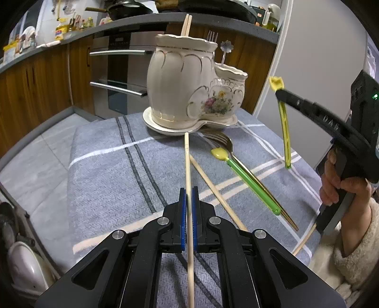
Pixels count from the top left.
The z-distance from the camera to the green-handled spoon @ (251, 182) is 7 inches.
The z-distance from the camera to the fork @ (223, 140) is 9 inches.
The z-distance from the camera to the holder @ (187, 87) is 6 inches.
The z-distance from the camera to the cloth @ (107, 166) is 6 inches.
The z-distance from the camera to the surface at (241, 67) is 17 inches.
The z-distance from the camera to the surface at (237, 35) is 14 inches.
